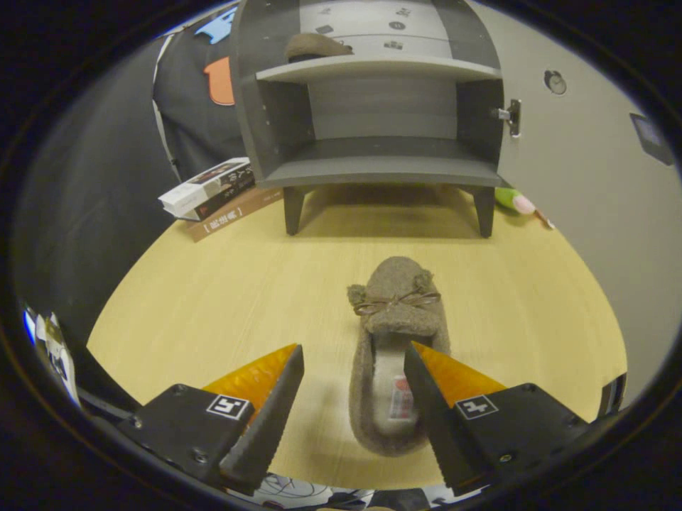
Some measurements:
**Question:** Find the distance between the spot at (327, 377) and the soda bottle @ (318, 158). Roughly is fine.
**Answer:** I can't find the soda bottle in this picture.

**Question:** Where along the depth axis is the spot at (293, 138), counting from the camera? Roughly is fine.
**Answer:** Roughly 39 centimetres.

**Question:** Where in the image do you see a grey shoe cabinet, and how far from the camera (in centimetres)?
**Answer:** (380, 121), 45 centimetres

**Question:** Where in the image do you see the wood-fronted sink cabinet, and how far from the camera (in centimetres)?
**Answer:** I can't find the wood-fronted sink cabinet in this picture.

